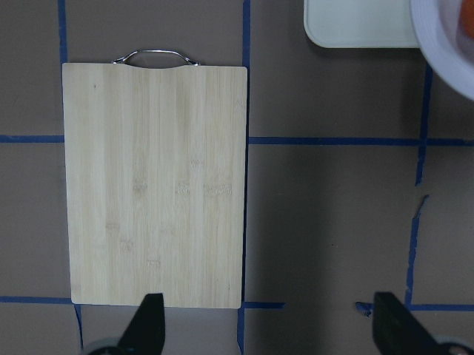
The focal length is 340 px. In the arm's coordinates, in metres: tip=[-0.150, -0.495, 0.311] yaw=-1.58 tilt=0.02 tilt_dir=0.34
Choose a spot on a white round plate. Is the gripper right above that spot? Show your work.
White round plate: at (446, 47)
Going straight down, the gripper lands at: (251, 198)
Offset right in the picture ≈ 0.190 m
Offset up in the picture ≈ 0.164 m
Picture right, in the arm's axes = (cos(yaw), sin(yaw)) = (cos(-1.58), sin(-1.58)) = (-0.009, -1.000)
Picture up, in the arm's axes = (-sin(yaw), cos(yaw)) = (1.000, -0.009)
Move = offset right × picture right + offset up × picture up = 0.190 × (-0.009, -1.000) + 0.164 × (1.000, -0.009) = (0.162, -0.191) m
Target = tip + move = (-0.150, -0.495) + (0.162, -0.191) = (0.012, -0.686) m
Distance to move = √(0.162² + (-0.191)²) = 0.250 m
Lined up (within 0.02 m)? 0.250 ≥ 0.02, so no
